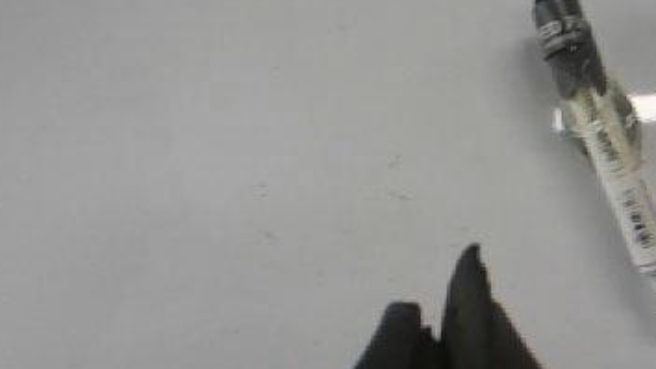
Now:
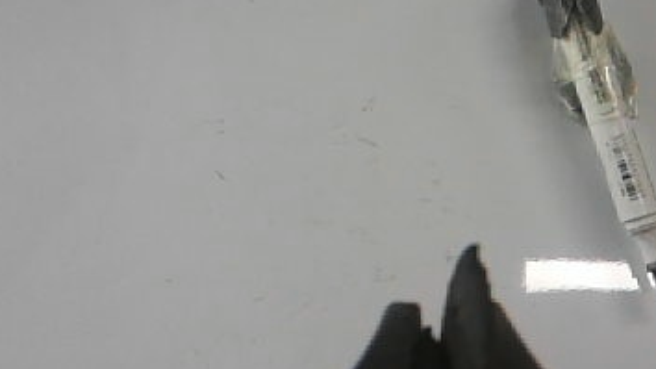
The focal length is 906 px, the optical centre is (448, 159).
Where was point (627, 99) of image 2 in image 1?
[636, 152]
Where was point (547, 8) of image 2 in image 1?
[553, 70]
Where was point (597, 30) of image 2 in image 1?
[602, 92]
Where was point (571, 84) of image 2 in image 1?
[581, 139]
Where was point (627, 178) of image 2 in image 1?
[639, 228]
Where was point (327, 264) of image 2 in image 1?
[371, 313]
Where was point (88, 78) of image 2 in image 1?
[135, 157]
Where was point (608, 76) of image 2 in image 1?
[616, 137]
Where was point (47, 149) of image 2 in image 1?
[108, 226]
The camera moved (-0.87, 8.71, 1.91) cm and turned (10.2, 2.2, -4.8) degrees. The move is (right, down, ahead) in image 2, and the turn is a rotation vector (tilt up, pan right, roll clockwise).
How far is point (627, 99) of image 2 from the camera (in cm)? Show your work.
Match in image 1: (636, 152)
Lens distortion: small
Corrected for the turn = (636, 152) rotated by (-10.2, -2.2, 4.8) degrees = (596, 329)
Disparity in y = 329 − 99 = 230 px
Pixels from centre = 329 − 159 = 170 px
Depth = (focal length × move down − pixels from centre × move ahead) ÷ disparity = (906 × 8.71 − 170 × 1.91) ÷ 230 = (7891.26 − 324.7) ÷ 230 = 7566.56 ÷ 230 = 32.9 cm
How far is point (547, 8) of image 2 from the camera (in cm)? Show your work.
Match in image 1: (553, 70)
Lens distortion: small
Corrected for the turn = (553, 70) rotated by (-10.2, -2.2, 4.8) degrees = (518, 239)
Disparity in y = 239 − 8 = 231 px
Pixels from centre = 239 − 159 = 80 px
Depth = (focal length × move down − pixels from centre × move ahead) ÷ disparity = (906 × 8.71 − 80 × 1.91) ÷ 231 = (7891.26 − 152.8) ÷ 231 = 7738.46 ÷ 231 = 33.5 cm
